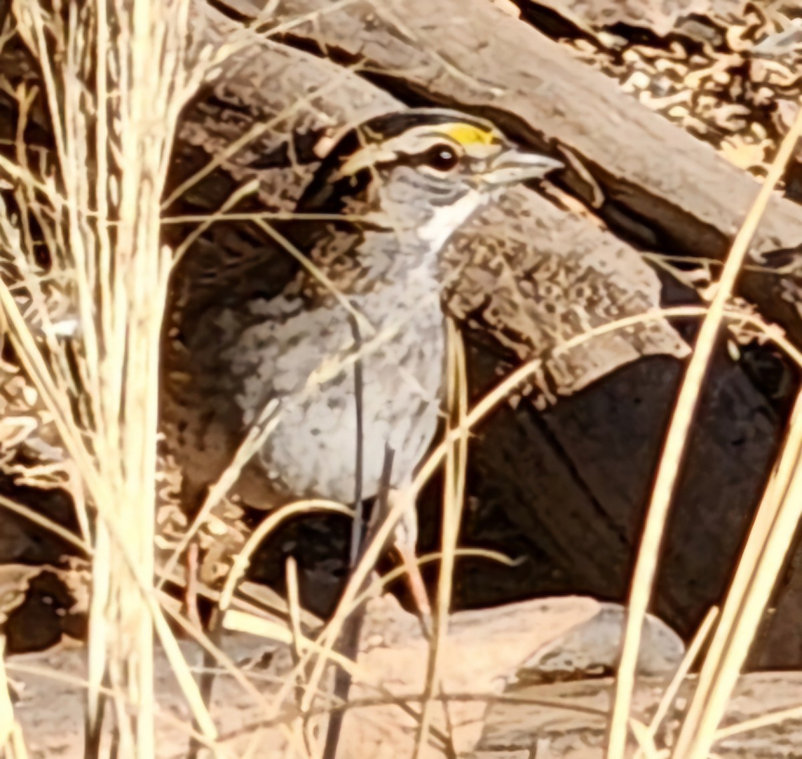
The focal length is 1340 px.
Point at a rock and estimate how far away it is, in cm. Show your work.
Location: (603, 650)
Endpoints: (520, 669), (680, 639)
Size in the image = √((680 - 520)² + (669 - 639)²) = 163 px
True size ≈ 2.6 cm
Depth = focal length · true size / size in the image = 1340 · 2.6 / 163 = 21.4 cm
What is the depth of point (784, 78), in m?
0.220
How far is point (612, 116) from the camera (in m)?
0.218
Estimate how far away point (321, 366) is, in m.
0.215
